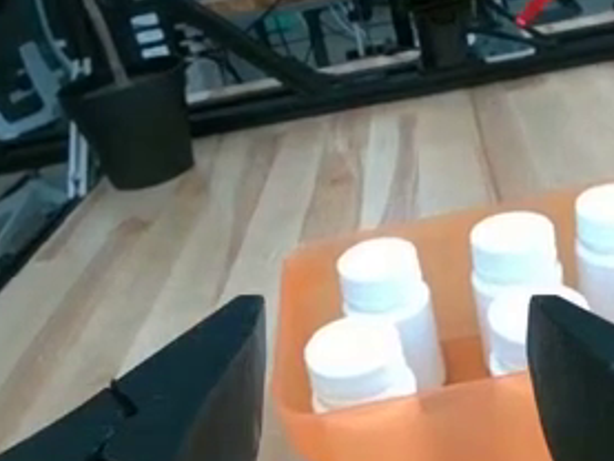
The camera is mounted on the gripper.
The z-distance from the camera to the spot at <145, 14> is 72.3 cm.
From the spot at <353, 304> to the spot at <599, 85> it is 46.2 cm.
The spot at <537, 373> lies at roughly 10.2 cm from the camera.
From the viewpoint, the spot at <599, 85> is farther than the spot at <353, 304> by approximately 35.6 cm.
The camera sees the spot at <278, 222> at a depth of 54.8 cm.
